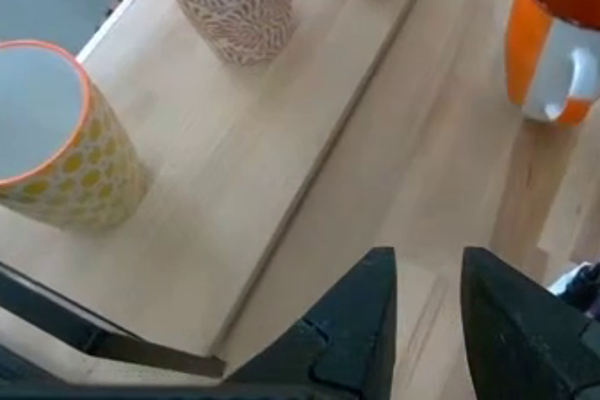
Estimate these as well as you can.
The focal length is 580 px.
Side of the orange mug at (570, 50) the gripper is on (as seen in the image): left
The orange mug is the target; the vertical direction the orange-rimmed cup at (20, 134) needs to travel in the image is up.
The orange-rimmed cup, when compared with the orange mug in the photo, sits on the left.
